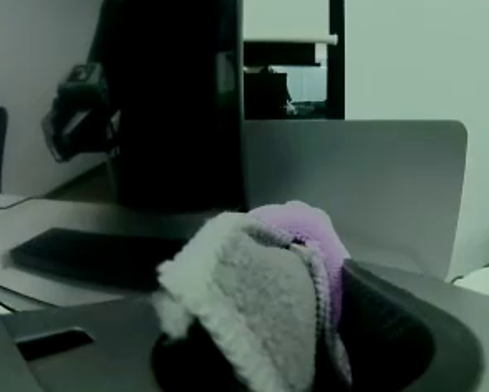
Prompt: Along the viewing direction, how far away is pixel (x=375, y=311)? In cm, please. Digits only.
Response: 8.3

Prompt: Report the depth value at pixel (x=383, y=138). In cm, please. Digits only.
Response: 23.4

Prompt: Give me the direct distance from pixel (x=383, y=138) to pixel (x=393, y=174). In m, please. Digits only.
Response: 0.046

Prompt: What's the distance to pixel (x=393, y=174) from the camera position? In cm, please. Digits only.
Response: 24.8

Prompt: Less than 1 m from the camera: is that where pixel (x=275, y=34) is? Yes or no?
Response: yes

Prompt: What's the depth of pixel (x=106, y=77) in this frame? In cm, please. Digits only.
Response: 14.0

